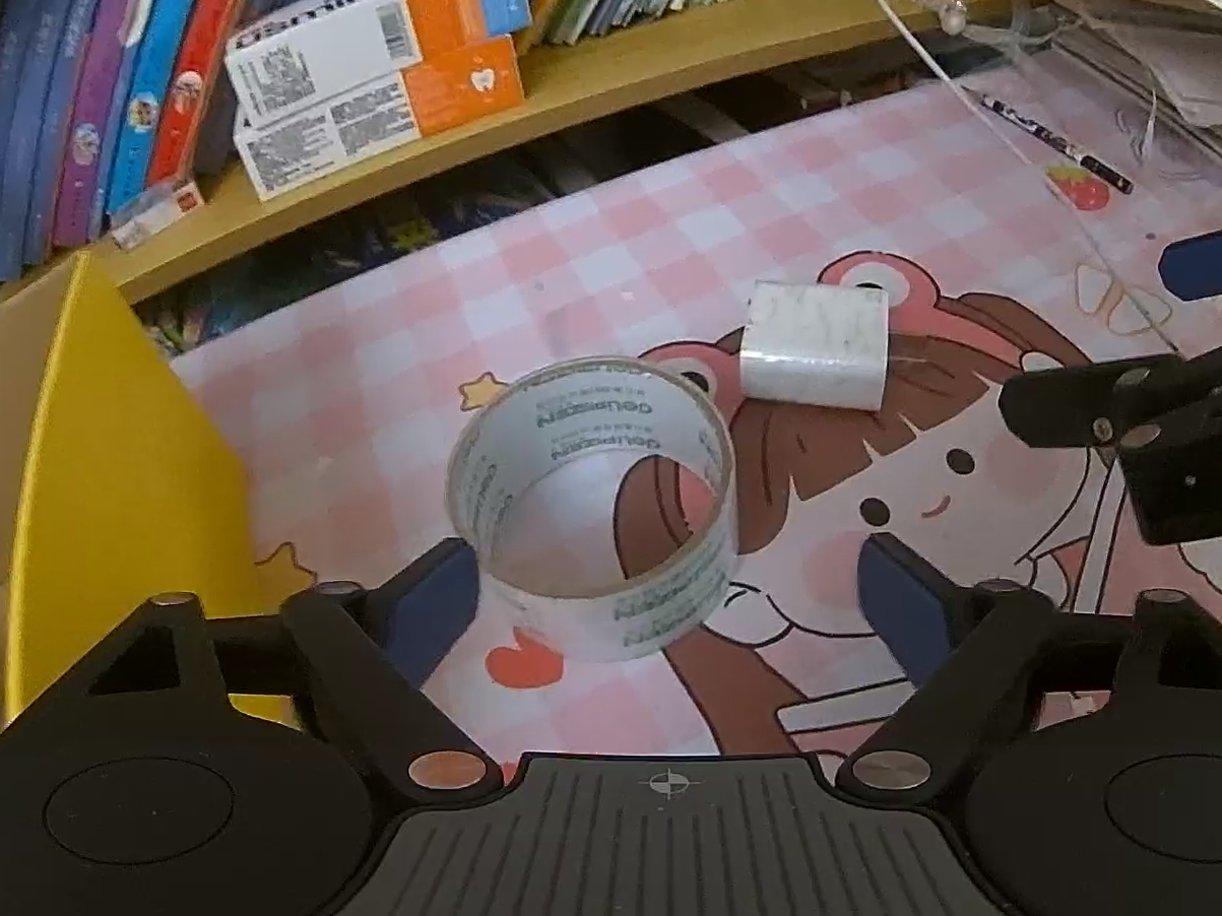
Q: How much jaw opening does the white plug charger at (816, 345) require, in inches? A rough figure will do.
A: 2
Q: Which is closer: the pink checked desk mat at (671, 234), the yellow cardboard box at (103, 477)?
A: yellow cardboard box
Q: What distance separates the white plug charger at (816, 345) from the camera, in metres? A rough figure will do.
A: 0.25
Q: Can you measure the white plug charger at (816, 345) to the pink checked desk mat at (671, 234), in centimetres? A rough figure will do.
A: 11
